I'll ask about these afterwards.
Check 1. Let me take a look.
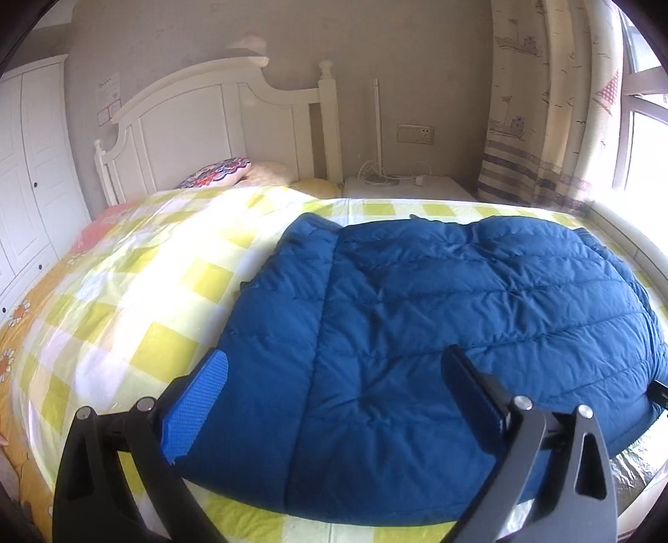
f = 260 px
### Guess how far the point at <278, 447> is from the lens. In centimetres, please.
About 11.6 centimeters.

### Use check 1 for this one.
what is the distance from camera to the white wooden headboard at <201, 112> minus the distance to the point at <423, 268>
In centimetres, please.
About 74.1 centimeters.

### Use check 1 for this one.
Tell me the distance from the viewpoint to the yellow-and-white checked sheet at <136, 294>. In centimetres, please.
About 23.7 centimeters.

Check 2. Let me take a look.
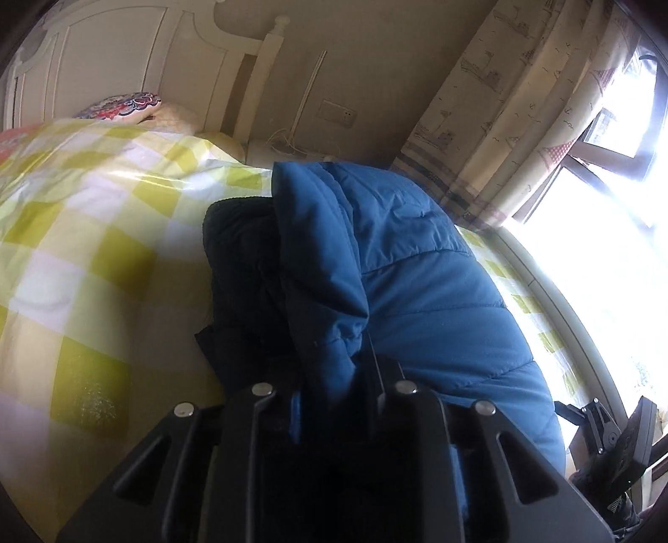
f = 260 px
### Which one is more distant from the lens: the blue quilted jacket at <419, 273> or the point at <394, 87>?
The point at <394, 87>.

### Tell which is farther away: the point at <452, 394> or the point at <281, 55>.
The point at <281, 55>.

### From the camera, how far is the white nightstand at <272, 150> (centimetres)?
About 92.0 centimeters.

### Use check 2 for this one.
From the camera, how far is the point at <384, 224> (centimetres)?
About 16.8 centimeters.

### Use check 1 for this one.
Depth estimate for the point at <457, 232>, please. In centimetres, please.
About 27.1 centimeters.

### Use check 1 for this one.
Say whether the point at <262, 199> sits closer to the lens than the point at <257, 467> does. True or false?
False.

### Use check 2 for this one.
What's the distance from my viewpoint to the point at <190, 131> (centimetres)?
About 71.8 centimeters.

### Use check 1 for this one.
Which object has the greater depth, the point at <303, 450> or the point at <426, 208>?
The point at <426, 208>.

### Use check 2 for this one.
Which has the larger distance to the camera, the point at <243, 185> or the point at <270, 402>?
The point at <243, 185>.

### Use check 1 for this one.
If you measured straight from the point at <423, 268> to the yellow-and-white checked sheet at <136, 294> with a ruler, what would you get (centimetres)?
About 30.7 centimeters.

